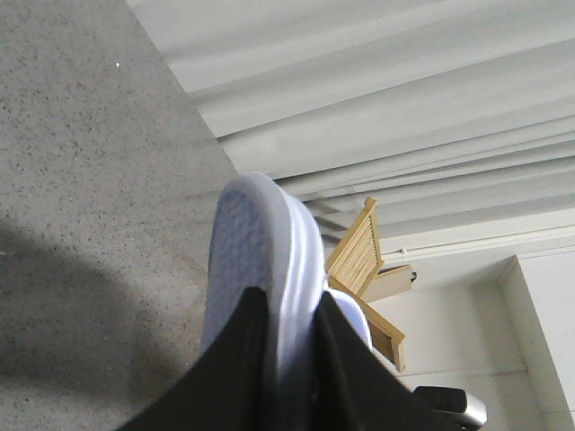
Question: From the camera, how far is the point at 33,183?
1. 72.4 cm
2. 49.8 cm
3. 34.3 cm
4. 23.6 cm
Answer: 3

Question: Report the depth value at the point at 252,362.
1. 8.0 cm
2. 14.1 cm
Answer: 1

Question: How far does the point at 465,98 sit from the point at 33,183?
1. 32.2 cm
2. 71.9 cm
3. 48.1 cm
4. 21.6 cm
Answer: 2

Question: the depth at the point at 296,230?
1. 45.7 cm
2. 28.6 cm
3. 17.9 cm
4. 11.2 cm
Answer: 4

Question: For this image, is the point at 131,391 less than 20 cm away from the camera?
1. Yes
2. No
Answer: 2

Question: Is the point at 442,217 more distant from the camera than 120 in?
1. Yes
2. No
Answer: 2

